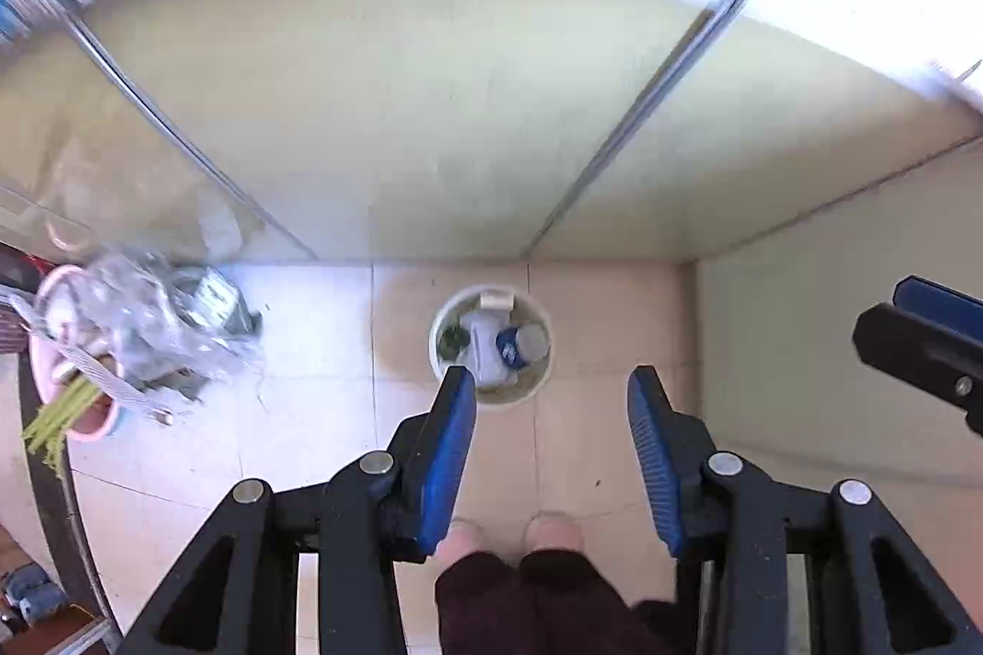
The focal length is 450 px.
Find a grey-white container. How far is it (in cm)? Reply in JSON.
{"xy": [483, 353], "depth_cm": 64.0}
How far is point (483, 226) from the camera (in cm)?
53.8
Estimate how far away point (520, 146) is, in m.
0.331
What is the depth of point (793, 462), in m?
0.521
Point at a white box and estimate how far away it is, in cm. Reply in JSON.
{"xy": [496, 299], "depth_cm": 59.8}
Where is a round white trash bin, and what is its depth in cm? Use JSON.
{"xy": [438, 324], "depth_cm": 57.5}
